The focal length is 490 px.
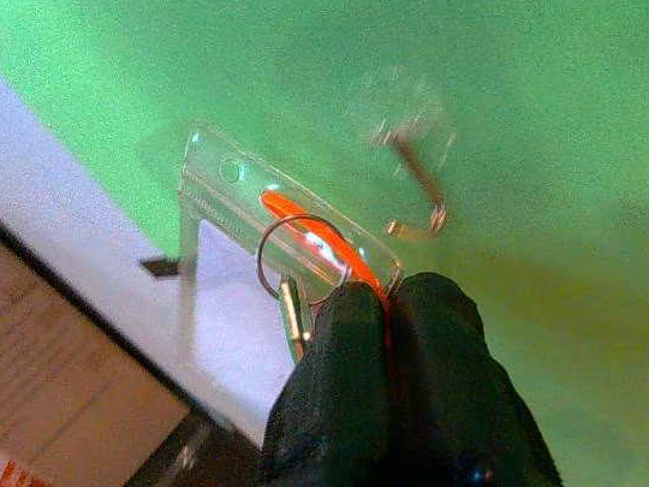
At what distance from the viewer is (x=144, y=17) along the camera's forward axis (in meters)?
0.14

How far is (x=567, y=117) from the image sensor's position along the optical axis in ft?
0.28

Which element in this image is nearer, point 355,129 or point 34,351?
point 355,129

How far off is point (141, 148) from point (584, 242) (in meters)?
0.17

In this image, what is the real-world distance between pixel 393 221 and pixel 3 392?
25.28 inches

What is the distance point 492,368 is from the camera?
0.07 m

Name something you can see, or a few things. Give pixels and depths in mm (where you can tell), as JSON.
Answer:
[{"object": "hook", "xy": [426, 178], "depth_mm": 112}, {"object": "key ring", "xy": [299, 260]}]

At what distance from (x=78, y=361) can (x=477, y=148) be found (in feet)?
2.17

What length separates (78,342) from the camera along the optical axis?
63.7 cm

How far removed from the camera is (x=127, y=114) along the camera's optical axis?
190 mm

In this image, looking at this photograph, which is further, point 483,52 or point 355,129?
point 355,129

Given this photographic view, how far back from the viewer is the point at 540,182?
96 mm

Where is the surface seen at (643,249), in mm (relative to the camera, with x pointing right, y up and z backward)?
(62, -1, -93)

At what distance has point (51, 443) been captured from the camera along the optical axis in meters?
0.62

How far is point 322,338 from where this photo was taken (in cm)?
7.5

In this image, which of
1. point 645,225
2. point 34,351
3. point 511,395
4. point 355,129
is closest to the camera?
point 511,395

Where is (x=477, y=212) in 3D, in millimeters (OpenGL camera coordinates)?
(35, 7, -109)
